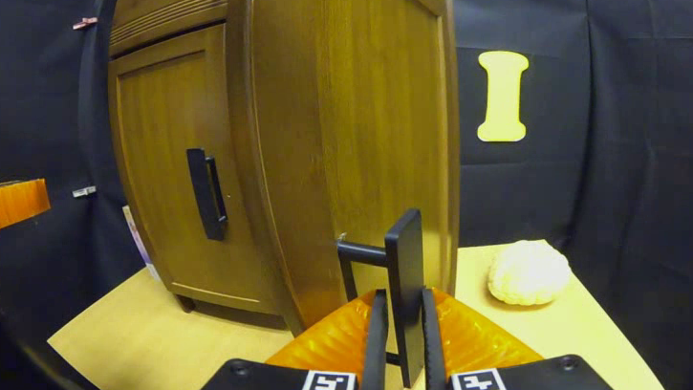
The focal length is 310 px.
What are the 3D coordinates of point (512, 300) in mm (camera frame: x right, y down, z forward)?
(322, 258, 524)

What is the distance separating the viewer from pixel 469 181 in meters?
0.911

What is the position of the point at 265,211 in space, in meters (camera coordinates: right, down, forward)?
(-0.033, 0.008, 0.121)

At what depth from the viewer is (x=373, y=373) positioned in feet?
0.259

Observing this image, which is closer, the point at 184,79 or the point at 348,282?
the point at 348,282

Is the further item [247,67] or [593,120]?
[593,120]

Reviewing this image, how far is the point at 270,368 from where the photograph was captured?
0.075 metres

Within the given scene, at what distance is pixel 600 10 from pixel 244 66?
1.160 m

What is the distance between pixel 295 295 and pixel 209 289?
1.612 feet

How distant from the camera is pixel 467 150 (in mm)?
869

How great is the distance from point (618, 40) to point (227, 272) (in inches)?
49.16

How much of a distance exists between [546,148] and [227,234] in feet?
3.129

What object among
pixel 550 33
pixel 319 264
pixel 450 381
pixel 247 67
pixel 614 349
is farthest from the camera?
pixel 550 33

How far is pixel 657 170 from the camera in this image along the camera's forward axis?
1.759 ft

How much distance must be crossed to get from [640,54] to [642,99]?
162 millimetres

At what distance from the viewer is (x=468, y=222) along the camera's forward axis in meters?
0.974

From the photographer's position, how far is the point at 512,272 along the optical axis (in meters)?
0.532

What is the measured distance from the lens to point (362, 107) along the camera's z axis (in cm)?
17.5

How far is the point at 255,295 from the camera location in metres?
0.510

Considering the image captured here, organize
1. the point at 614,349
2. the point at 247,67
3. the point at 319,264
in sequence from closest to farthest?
1. the point at 247,67
2. the point at 319,264
3. the point at 614,349

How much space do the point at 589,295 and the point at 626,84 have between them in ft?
2.382

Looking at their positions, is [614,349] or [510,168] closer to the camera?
[614,349]

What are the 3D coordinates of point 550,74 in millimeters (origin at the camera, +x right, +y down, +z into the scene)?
(636, -422, 735)
